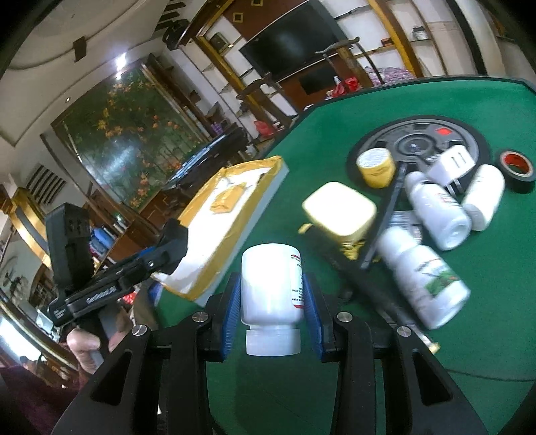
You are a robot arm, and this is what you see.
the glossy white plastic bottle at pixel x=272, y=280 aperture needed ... 31 millimetres
